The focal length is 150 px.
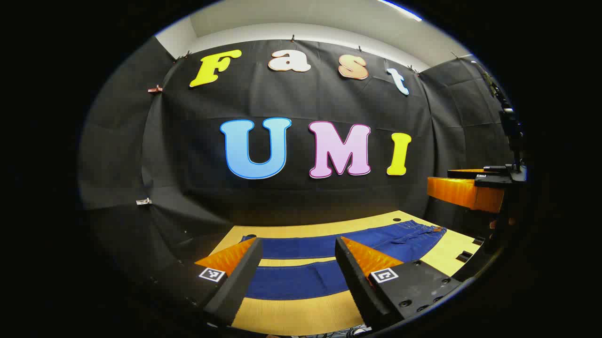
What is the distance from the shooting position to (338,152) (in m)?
0.714

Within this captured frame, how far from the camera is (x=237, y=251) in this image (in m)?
0.108

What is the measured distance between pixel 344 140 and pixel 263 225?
0.667 m

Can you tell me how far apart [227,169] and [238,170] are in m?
0.058

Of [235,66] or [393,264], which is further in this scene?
[235,66]

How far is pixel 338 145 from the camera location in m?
0.710

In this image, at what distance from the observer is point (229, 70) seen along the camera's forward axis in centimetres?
57.9

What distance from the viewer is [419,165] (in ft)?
2.721

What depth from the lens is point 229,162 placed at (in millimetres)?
638

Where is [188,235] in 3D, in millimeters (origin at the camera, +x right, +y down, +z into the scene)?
(-620, 402, 587)

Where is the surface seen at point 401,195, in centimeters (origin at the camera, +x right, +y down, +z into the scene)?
(68.9, 18.9, 84.4)

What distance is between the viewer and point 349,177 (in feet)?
2.497

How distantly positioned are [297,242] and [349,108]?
2.619ft

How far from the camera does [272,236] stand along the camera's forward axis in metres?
0.664

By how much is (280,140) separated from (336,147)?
0.276 metres

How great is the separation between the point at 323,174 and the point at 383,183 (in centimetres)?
39.4

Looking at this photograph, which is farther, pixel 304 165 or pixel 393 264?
pixel 304 165

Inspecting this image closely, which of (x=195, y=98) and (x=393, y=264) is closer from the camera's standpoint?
(x=393, y=264)

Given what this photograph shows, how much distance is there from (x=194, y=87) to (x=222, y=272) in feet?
3.123

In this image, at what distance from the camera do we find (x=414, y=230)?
578 millimetres

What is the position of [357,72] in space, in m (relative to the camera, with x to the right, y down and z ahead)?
(0.366, -0.723, 0.710)
